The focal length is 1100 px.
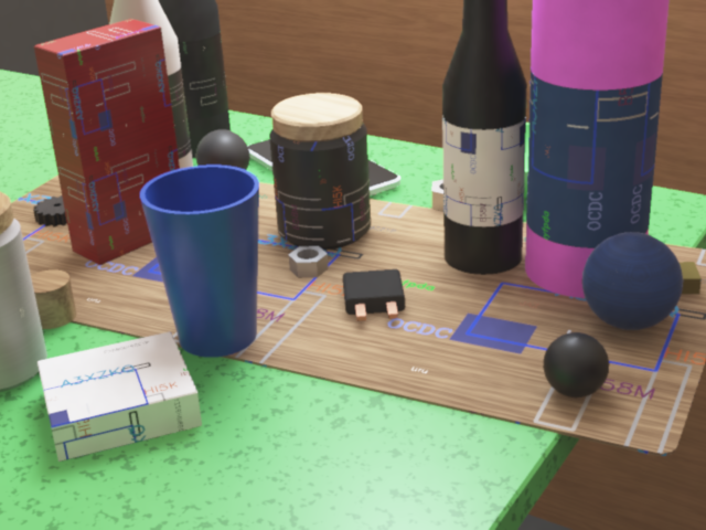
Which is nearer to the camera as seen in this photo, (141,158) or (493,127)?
(493,127)

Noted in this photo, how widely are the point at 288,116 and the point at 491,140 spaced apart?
0.161m

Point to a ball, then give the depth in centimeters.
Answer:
[576, 364], 65.2 centimeters

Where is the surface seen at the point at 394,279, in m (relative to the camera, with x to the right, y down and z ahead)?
(0.030, 0.011, 0.791)

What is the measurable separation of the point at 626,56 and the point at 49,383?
0.416 m

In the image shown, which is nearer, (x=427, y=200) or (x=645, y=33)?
(x=645, y=33)

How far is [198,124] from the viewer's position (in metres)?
1.039

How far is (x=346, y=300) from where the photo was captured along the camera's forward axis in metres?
0.770

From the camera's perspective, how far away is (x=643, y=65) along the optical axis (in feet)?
2.320

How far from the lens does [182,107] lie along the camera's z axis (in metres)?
0.935

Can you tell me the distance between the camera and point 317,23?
142.5 cm

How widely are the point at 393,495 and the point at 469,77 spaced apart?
0.302 metres

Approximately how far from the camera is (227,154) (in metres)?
0.962

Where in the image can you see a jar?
(320, 170)

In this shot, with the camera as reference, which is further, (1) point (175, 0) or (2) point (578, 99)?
(1) point (175, 0)

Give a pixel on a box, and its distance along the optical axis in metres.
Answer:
(108, 131), 0.829 metres

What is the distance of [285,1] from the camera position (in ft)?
4.713

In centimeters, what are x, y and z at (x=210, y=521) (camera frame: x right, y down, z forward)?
(-7.7, 13.9, 59.4)

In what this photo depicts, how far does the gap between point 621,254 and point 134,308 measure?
0.348 m

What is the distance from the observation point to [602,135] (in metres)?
0.723
